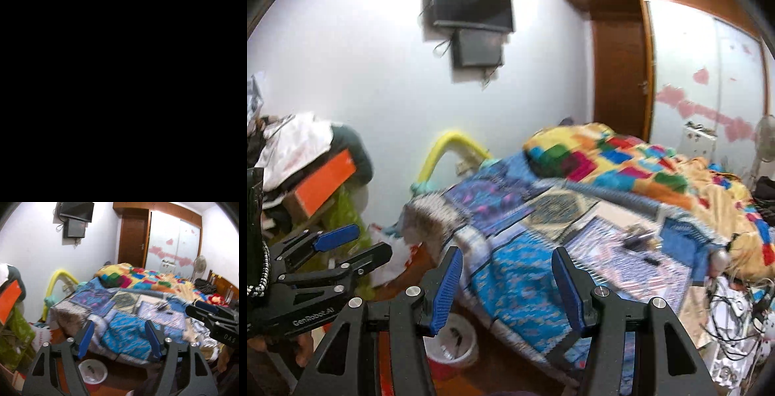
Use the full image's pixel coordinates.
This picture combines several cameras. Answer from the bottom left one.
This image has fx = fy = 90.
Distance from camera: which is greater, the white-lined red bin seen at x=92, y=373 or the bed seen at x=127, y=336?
The white-lined red bin is the more distant one.
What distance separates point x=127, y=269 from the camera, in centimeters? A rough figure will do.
Close to 109 centimeters.
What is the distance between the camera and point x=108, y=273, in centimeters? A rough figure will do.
Estimated at 93 centimeters.
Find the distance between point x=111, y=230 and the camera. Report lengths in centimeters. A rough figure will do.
206 centimeters from the camera.
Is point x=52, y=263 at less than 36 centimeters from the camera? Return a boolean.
False
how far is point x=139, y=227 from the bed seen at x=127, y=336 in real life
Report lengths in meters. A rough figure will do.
roughly 3.05 meters
